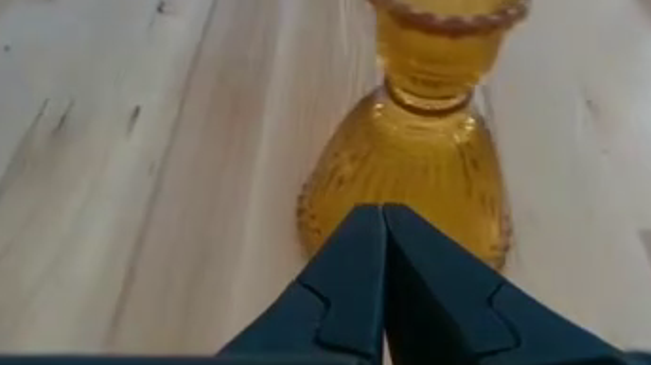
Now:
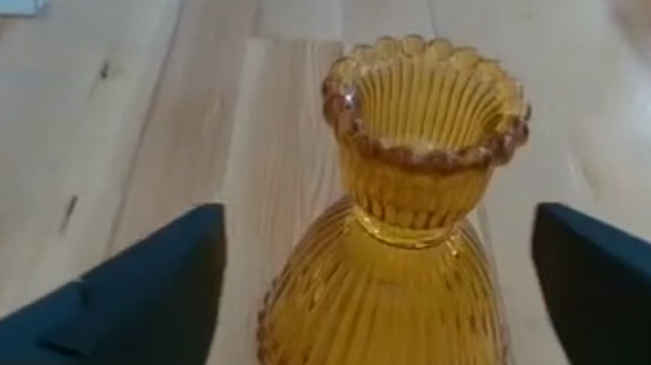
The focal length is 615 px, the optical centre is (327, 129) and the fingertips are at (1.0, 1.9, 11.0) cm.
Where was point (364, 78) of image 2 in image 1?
out of view
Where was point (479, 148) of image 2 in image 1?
[490, 16]
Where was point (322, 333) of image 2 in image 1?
[353, 200]
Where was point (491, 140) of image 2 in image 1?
[499, 11]
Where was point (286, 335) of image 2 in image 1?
[321, 208]
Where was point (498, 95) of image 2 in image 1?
out of view
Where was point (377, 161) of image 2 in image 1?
[407, 26]
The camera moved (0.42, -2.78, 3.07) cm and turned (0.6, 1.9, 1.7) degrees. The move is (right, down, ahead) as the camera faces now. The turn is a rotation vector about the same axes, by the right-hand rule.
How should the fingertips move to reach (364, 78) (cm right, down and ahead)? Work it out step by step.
In image 1: out of view, so can't triangulate
Depth by eye ≈ 12.4 cm
Right of the camera = (x - centre x) × depth / focal length = (364 - 327) × 12.4 / 615 = 0.7 cm
Down from the camera = (y - centre y) × depth / focal length = (78 - 129) × 12.4 / 615 = -1.0 cm
Offset = (right, down, depth) - fingertips = (0.7, -1.0, 12.4) - (1.0, 1.9, 11.0) = (-0.3, -2.9, 1.4) cm
Between the fingers? no
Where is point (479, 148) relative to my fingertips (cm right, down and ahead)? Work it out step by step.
In image 1: (490, 16)
Lens distortion: small
Without the rotation = (490, 16) rotated by (-0.6, -1.9, -1.7) degrees = (465, 19)
Parallax in y = 19 - 148 = -129 px
Pixels from centre = 19 - 129 = -110 px
Depth = (focal length × move down - pixels from centre × move ahead) / parallax = (615 × (-2.78) - (-110) × 3.07) / (-129) = (-1709.7 - (-337.7)) / (-129) = -1372 / (-129) = 10.6 cm
Right of the camera = (x - centre x) × depth / focal length = (479 - 327) × 10.6 / 615 = 2.6 cm
Down from the camera = (y - centre y) × depth / focal length = (148 - 129) × 10.6 / 615 = 0.3 cm
Offset = (right, down, depth) - fingertips = (2.6, 0.3, 10.6) - (1.0, 1.9, 11.0) = (1.6, -1.6, -0.4) cm
Between the fingers? maybe
